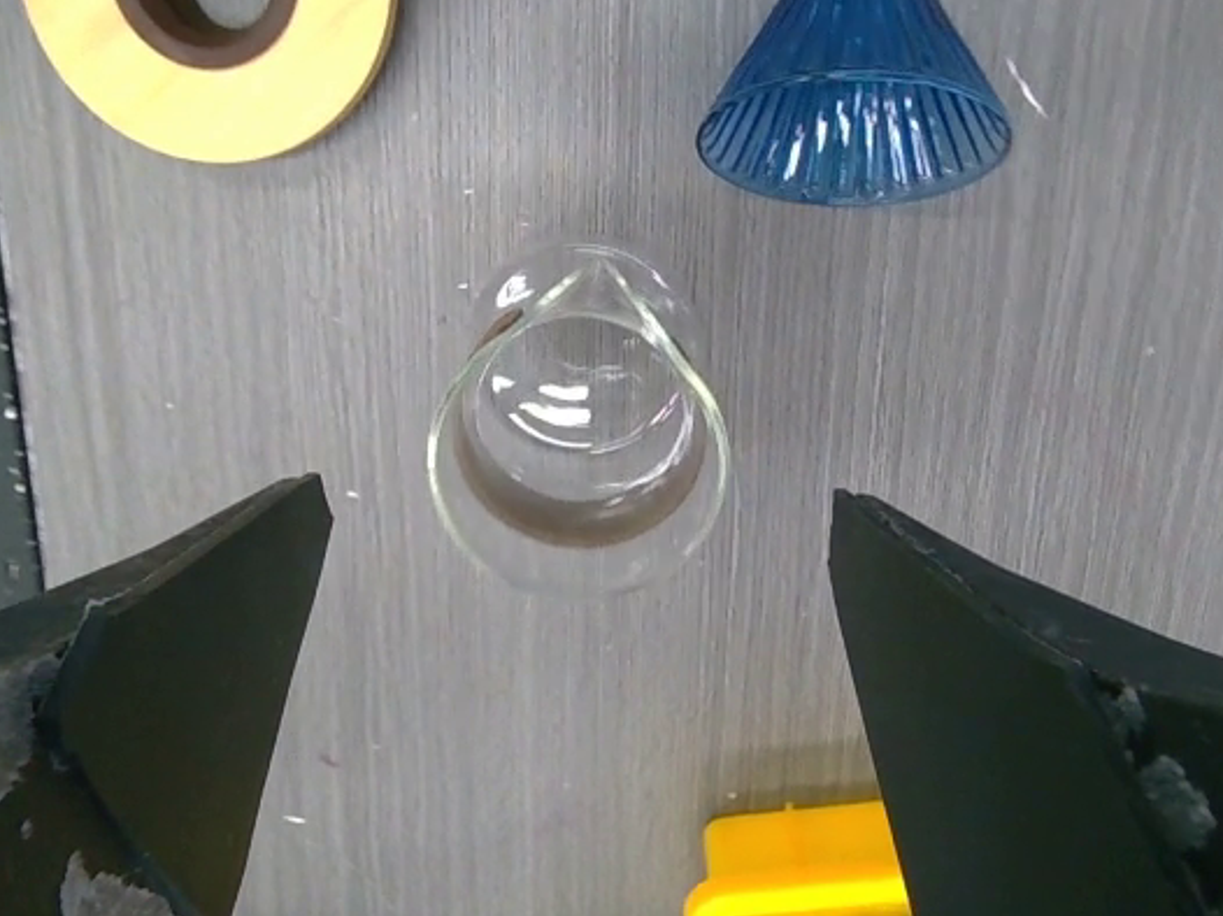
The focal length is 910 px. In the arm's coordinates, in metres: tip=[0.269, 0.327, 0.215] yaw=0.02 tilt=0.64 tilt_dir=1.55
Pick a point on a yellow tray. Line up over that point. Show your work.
Yellow tray: pixel (805, 882)
Going straight down, the gripper lands at: (569, 323)
Offset right in the image ~ 0.089 m
Offset up in the image ~ -0.204 m
Image right, in the arm's axes = (cos(yaw), sin(yaw)) = (cos(0.02), sin(0.02)) = (1.000, 0.020)
Image up, in the arm's axes = (-sin(yaw), cos(yaw)) = (-0.020, 1.000)
Move = offset right * image right + offset up * image up = 0.089 * (1.000, 0.020) + (-0.204) * (-0.020, 1.000) = (0.093, -0.202) m
Target = tip + move = (0.269, 0.327) + (0.093, -0.202) = (0.362, 0.125) m
Distance to move = sqrt(0.093**2 + (-0.202)**2) = 0.222 m
Lined up before moving (within 0.02 m)? 0.222 >= 0.02, so no
